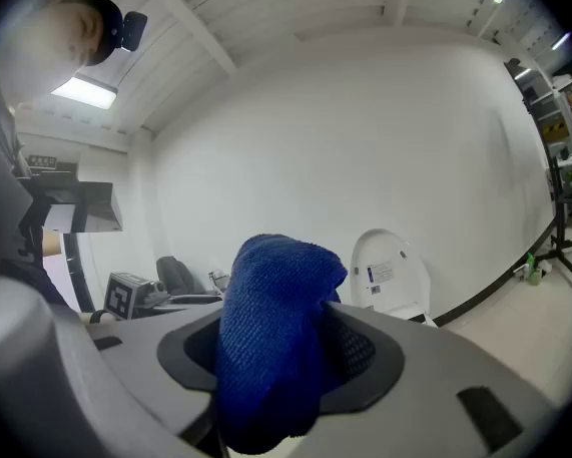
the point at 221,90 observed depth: 40.9 inches
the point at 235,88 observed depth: 39.8 inches
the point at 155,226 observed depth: 47.7 inches
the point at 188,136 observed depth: 44.7 inches
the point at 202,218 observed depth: 45.5 inches
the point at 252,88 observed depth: 38.6 inches
